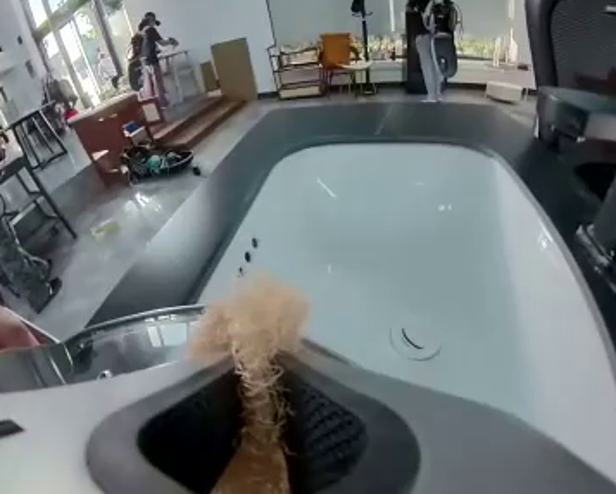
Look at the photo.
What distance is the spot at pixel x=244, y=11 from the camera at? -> Roughly 275.9 centimeters.
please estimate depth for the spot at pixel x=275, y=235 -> Roughly 30.7 centimeters.
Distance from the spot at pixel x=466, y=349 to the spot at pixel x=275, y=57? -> Roughly 407.8 centimeters.
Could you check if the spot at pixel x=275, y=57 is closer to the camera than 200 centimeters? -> No.
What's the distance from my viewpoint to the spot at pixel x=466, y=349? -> Roughly 22.6 centimeters.
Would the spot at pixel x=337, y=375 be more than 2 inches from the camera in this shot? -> Yes.
